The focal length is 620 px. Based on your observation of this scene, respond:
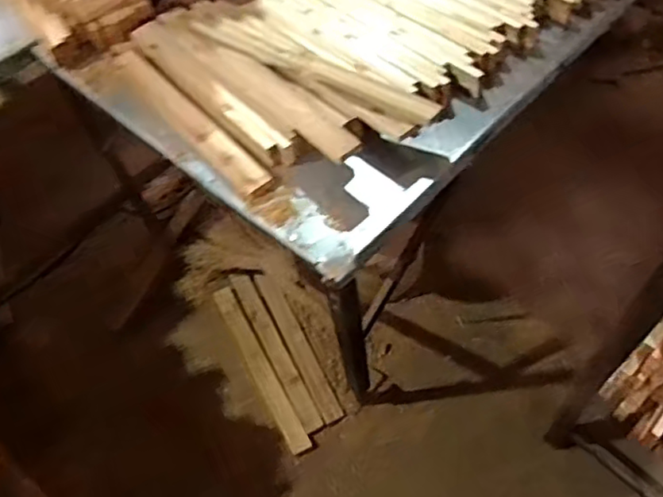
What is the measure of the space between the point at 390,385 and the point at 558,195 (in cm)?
69.4

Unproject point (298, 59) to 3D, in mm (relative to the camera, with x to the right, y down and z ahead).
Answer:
(-63, -362, 1182)

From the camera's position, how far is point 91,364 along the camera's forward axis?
1444mm

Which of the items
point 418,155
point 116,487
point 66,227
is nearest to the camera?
point 418,155

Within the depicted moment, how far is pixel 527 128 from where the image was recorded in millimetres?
1648

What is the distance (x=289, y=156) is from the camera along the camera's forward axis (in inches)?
43.93

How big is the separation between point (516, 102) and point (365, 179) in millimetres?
335

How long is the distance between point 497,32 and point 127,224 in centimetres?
112.1

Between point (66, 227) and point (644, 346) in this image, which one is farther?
point (66, 227)

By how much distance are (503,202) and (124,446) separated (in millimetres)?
1184

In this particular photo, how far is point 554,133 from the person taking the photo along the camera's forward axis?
1616 millimetres

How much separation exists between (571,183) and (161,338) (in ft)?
3.74

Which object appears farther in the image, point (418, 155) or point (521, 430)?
point (521, 430)

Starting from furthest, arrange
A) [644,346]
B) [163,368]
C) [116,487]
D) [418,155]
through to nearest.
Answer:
[163,368], [116,487], [418,155], [644,346]

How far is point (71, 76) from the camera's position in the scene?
4.367 feet

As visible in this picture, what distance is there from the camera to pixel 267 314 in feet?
5.49

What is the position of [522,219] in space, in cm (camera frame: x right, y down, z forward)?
(55.6, -8.4, 176.9)

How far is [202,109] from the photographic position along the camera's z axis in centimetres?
118.7

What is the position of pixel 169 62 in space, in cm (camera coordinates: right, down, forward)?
(-32.4, -37.3, 125.4)

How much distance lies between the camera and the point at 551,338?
1.53 m

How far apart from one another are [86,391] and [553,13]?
4.321ft

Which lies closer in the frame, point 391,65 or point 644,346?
point 644,346

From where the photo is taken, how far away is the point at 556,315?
1.82 metres
